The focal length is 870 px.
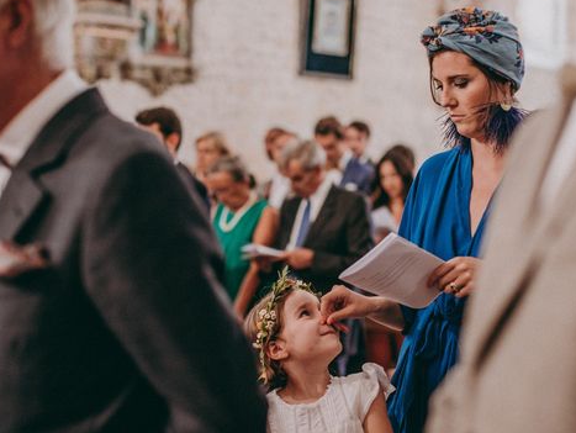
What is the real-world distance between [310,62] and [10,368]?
9.67 metres

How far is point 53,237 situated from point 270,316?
1.45 meters

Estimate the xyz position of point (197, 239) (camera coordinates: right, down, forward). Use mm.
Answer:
(-131, 34, 1284)

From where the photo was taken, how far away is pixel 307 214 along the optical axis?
505 centimetres

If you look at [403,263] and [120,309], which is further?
[403,263]

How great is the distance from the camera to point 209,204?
5.39 meters

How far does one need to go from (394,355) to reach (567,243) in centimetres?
476

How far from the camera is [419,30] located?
470 inches

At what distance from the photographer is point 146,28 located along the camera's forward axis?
9.36 meters

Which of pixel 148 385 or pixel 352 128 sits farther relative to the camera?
pixel 352 128

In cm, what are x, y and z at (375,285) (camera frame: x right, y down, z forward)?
(22, 17, 219)

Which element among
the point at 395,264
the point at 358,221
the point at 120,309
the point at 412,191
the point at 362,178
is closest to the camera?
the point at 120,309

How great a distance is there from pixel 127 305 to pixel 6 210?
0.87 ft

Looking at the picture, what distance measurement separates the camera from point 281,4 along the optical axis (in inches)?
412

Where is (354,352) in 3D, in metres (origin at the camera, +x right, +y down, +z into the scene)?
(0.35, 0.72, 4.59)

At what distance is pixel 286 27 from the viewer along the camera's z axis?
10.5 metres

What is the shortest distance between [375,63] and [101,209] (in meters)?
10.5

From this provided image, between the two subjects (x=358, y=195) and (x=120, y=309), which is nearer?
(x=120, y=309)

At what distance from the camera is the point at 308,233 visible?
4834mm

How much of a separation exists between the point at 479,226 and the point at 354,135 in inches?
247

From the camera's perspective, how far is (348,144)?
8.58m

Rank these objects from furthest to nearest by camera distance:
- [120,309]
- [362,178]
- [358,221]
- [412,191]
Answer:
[362,178] > [358,221] > [412,191] > [120,309]

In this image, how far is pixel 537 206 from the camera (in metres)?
0.99
